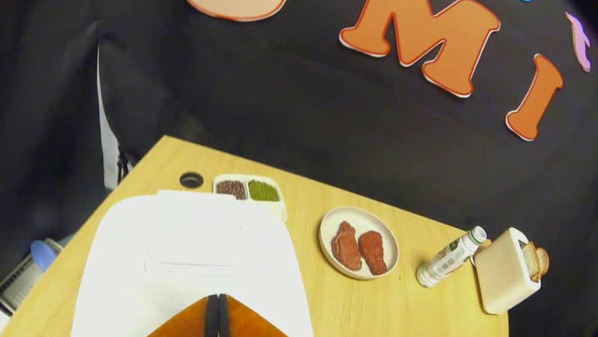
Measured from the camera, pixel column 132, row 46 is 67.5 cm away.
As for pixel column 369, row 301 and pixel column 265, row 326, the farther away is pixel column 369, row 301.
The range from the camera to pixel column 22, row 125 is 44.7 cm.
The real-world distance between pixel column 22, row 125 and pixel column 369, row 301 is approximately 95.3 cm.
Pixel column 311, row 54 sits 62.1 cm from the camera.
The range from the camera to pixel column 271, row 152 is 79.9 cm.
